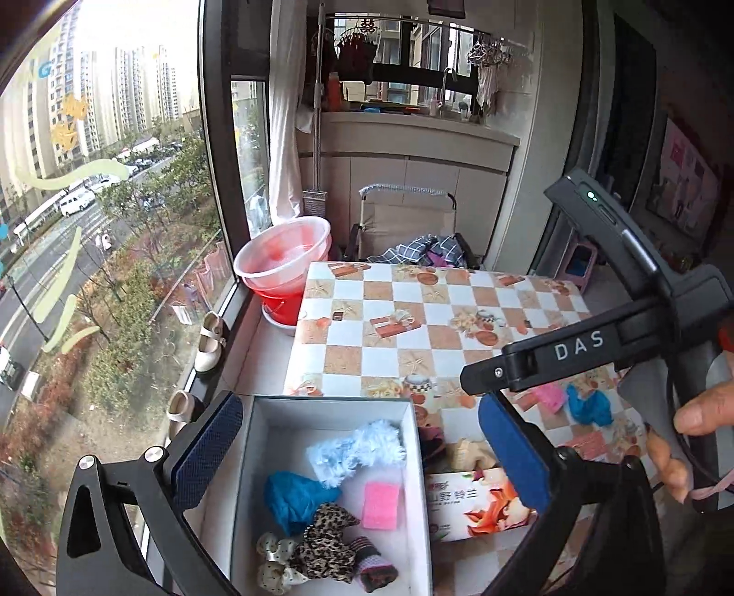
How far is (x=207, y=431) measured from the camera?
86 millimetres

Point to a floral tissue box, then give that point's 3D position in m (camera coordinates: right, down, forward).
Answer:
(476, 504), at (0.142, 0.233, 0.263)

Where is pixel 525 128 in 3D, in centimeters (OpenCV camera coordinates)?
(84.2, -93.9, 101.5)

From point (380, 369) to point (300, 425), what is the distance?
174 mm

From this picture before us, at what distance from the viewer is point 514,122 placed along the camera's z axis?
1104mm

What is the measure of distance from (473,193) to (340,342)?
4.278 ft

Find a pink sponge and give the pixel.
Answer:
(381, 504)

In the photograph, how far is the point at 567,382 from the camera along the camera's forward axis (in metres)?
0.461

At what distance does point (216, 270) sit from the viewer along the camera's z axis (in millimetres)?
1064

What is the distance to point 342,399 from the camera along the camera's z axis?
0.341 metres

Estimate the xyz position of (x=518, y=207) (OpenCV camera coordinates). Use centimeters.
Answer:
(86.4, -57.6, 128.5)

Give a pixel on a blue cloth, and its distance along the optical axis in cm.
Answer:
[296,499], 28.1 cm

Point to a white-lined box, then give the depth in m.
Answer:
[256, 458], 0.316 m

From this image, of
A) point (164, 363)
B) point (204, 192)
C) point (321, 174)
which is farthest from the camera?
point (321, 174)

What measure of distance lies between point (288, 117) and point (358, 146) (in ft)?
1.266

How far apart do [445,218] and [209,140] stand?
39.62 inches

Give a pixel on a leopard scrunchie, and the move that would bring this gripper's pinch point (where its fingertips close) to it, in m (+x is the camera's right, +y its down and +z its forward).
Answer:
(328,541), offset (-0.036, 0.228, 0.112)

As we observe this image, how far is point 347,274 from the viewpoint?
2.190 ft

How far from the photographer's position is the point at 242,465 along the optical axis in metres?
0.265

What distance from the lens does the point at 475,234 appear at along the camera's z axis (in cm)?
156.6

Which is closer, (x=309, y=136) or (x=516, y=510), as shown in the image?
(x=516, y=510)

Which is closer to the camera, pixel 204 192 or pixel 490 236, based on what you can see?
pixel 204 192
